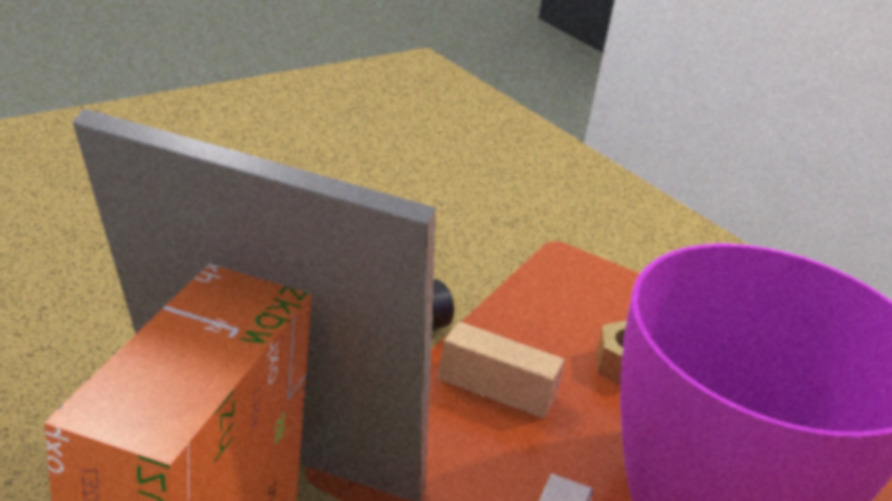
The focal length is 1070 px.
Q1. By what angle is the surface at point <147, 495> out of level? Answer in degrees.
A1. 90

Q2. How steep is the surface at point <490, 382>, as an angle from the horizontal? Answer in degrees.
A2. 90

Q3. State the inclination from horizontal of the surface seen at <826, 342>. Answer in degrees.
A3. 81

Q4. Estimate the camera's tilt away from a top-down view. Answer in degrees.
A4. 58

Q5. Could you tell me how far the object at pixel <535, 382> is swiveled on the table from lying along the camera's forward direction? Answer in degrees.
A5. 71

